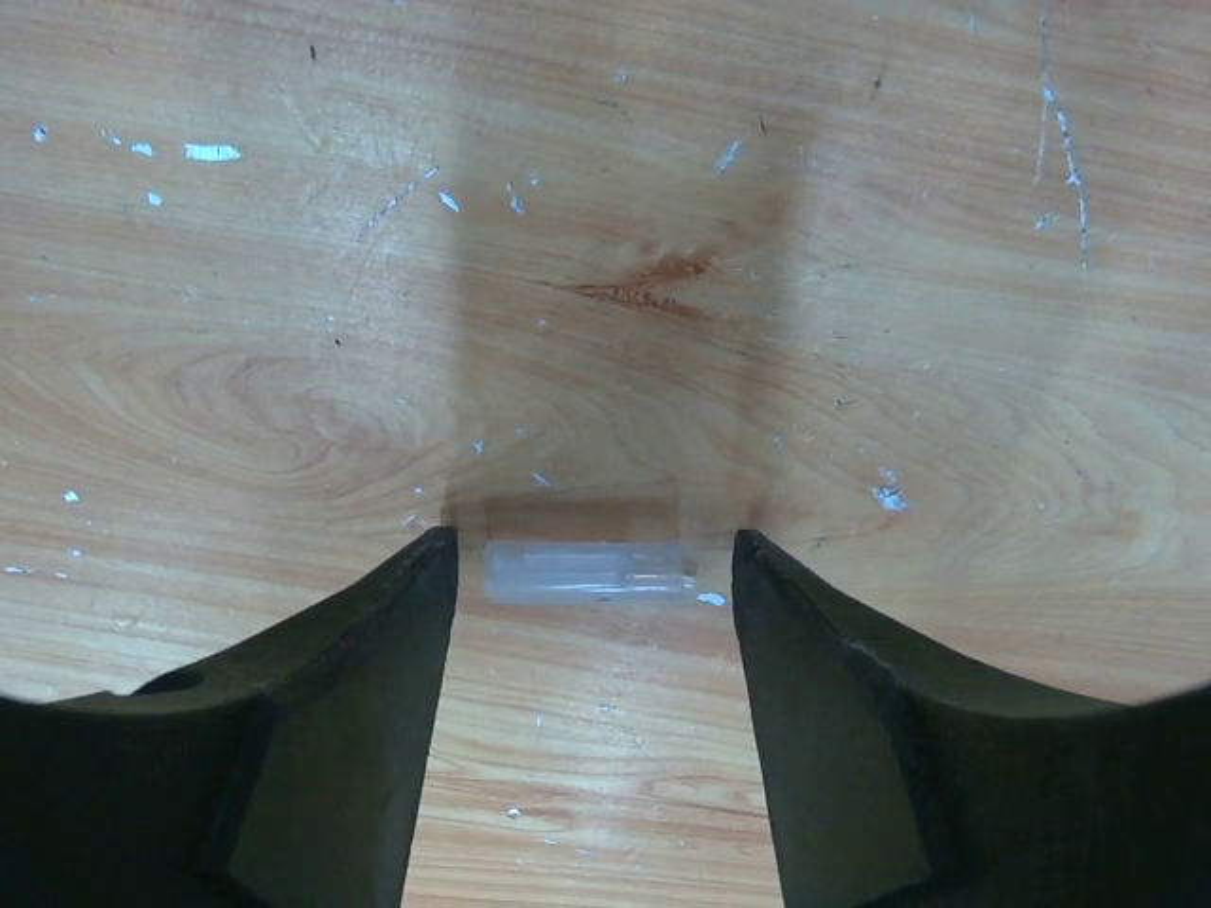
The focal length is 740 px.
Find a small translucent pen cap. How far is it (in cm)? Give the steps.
Location: (523, 572)
Opposite edges: (485, 573), (685, 573)
Apparent size = 685 - 485 = 200 px
Physical size ≈ 4.2 cm
Depth = focal length · physical size / apparent size = 740 · 4.2 / 200 = 15.5 cm
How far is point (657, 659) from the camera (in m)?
0.168
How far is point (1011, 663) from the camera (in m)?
0.170
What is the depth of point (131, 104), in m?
0.113
